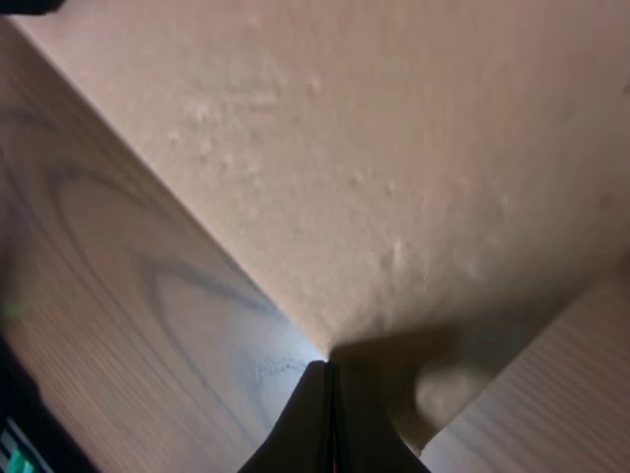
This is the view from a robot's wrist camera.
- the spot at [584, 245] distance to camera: 81 millimetres.
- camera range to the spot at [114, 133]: 286 millimetres.
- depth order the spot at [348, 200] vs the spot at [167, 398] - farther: The spot at [167, 398].
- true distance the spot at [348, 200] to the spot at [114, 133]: 241 millimetres.
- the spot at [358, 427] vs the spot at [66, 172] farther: The spot at [66, 172].
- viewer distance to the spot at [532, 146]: 81 millimetres.
